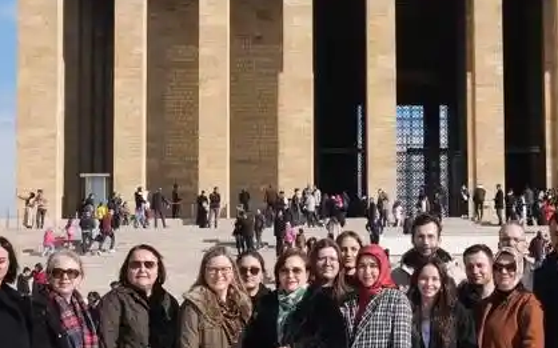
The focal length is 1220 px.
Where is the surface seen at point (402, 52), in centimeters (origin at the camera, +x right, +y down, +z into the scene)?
(410, -404, 4065)

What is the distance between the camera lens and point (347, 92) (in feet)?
136

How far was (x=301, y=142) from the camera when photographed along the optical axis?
32.7 m

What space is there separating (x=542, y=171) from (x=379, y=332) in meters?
28.9

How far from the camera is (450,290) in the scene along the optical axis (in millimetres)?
6934

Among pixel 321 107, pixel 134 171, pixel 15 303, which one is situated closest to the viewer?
pixel 15 303

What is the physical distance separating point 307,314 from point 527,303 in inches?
48.2

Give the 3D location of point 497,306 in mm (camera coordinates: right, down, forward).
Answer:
(1235, 749, 6846)

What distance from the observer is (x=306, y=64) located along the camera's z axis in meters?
32.6

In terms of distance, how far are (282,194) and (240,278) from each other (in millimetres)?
23507

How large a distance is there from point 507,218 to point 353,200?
9.24 meters

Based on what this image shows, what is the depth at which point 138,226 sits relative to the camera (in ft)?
97.9

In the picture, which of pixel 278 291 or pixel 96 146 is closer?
pixel 278 291

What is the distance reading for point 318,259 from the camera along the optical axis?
6.91 meters

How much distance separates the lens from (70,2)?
3481 cm

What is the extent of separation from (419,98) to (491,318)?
3599cm

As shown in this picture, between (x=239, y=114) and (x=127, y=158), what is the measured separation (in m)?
4.14

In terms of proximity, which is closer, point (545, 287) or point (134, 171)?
point (545, 287)

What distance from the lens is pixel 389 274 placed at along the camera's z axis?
6994 mm

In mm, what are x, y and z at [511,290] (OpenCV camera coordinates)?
(1315, 656, 6825)

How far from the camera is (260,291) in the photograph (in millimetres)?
7100

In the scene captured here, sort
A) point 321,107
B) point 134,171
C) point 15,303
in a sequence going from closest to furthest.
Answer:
point 15,303, point 134,171, point 321,107

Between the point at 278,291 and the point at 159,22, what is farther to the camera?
the point at 159,22
